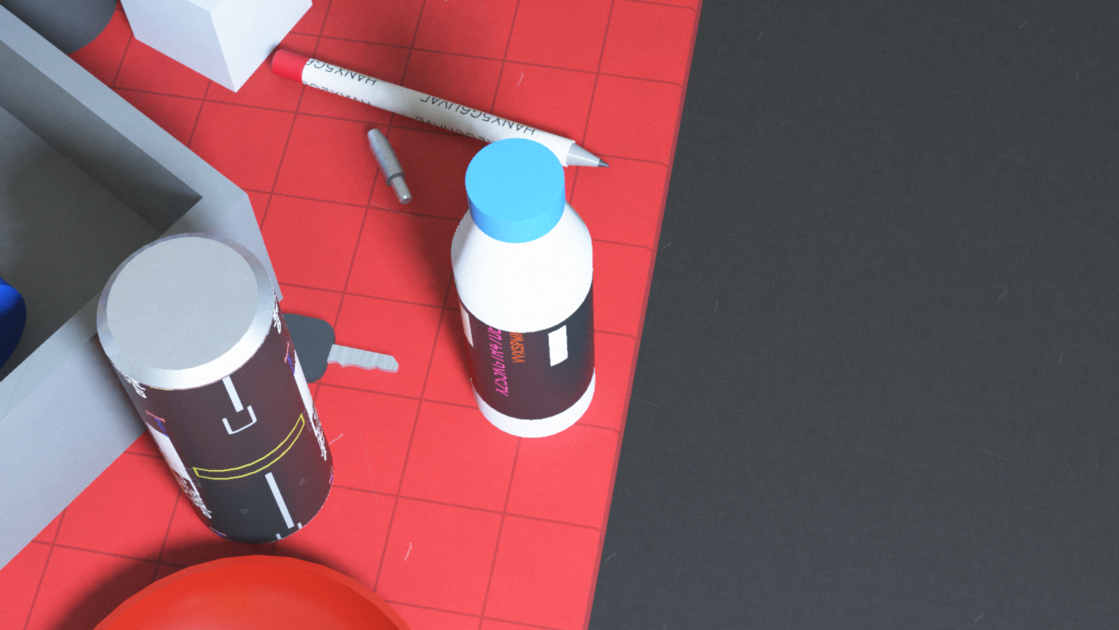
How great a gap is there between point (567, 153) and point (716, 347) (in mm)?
725

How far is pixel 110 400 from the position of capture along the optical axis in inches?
24.27

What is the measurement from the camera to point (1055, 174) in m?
1.467

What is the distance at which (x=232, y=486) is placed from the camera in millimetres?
576

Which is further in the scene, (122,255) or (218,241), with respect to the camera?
(122,255)

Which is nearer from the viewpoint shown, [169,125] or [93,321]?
[93,321]

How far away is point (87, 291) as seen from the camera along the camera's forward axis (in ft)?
2.212

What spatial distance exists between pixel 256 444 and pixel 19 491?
4.06 inches

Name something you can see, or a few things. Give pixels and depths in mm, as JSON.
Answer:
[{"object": "can", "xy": [218, 384], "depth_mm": 515}, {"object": "plug", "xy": [388, 165], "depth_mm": 691}]

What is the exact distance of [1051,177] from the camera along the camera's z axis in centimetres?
146.6

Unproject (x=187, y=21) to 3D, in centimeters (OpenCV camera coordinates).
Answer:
(-14.7, -11.6, 69.2)

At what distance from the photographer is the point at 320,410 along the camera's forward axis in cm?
65.1

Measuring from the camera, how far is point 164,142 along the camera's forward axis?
2.031 feet

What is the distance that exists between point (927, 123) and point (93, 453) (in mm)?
1013

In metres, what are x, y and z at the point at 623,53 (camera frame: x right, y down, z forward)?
(0.027, -0.108, 0.724)

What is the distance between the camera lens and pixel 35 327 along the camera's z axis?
0.667m

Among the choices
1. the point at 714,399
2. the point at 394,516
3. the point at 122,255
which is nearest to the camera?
the point at 394,516

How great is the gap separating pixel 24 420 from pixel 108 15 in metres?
0.225
